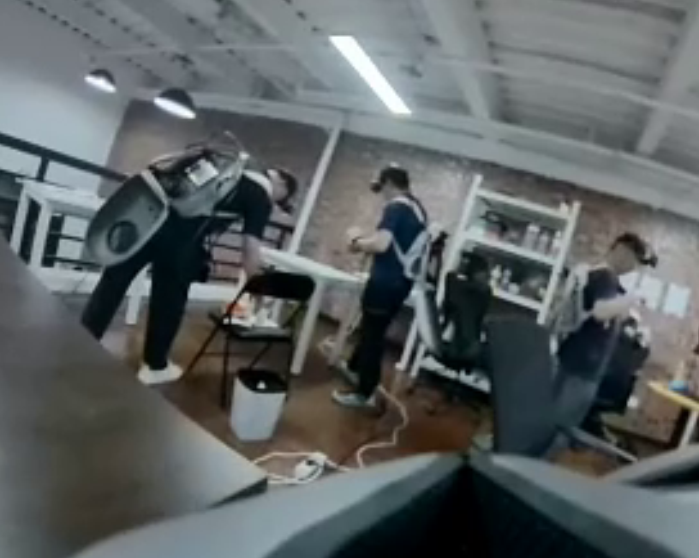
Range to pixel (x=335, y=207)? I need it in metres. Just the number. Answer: 4.37
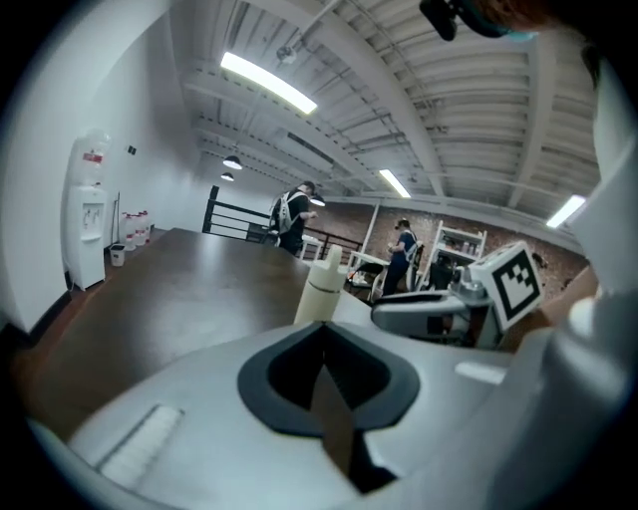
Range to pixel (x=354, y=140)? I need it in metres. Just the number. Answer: 2.44
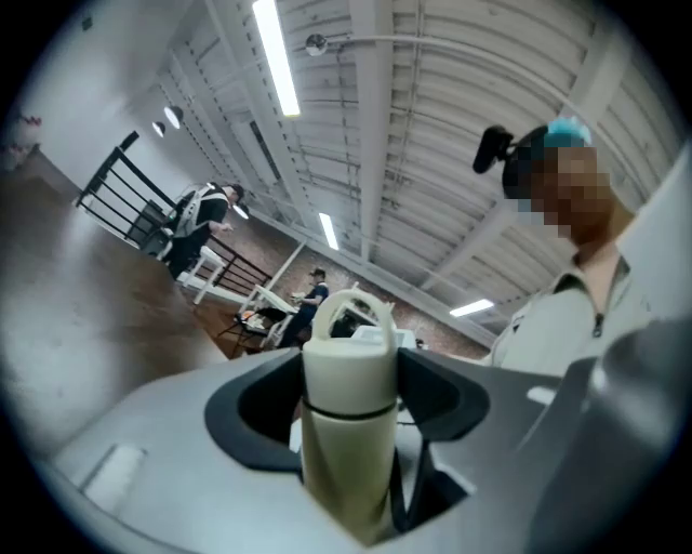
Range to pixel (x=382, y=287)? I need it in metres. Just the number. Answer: 3.95
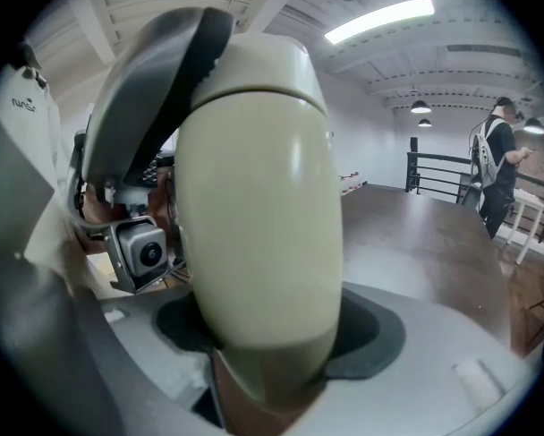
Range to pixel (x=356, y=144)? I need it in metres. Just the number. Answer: 2.41
